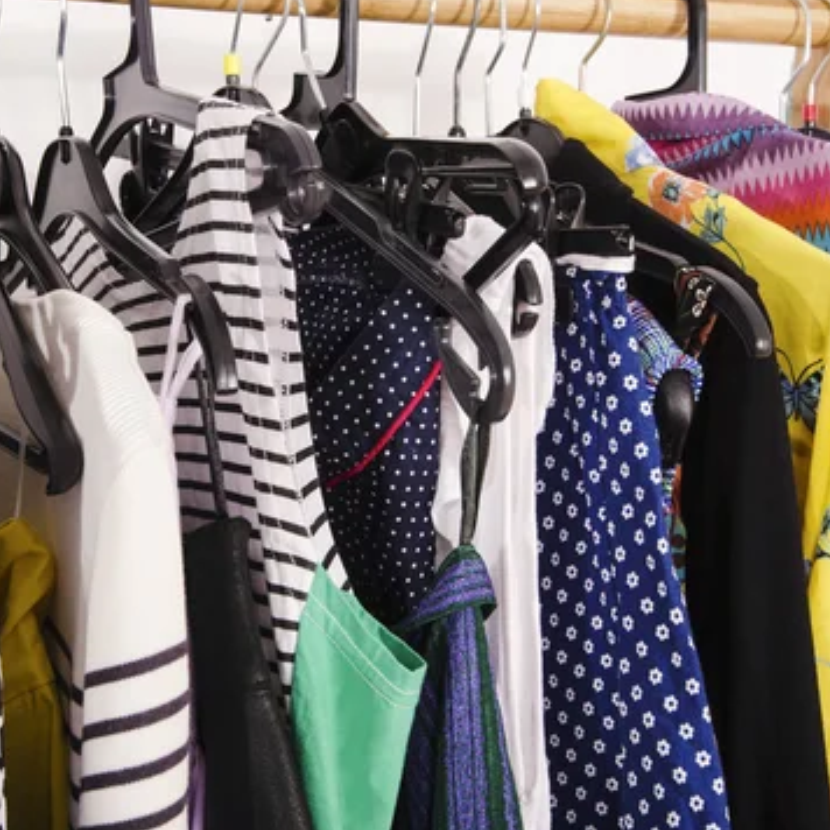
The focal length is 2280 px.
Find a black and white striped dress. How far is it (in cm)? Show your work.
Pixel: (259, 360)
Endpoints: (204, 103), (287, 691)
Size in pixels = √((287 − 204)² + (691 − 103)²) = 594 px
True size ≈ 36.5 cm
Distance = focal length × true size ÷ size in pixels = 2280 × 36.5 ÷ 594 = 140.1 cm
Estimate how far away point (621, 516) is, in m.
1.483
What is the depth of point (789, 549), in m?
1.499
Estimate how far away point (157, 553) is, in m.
1.292
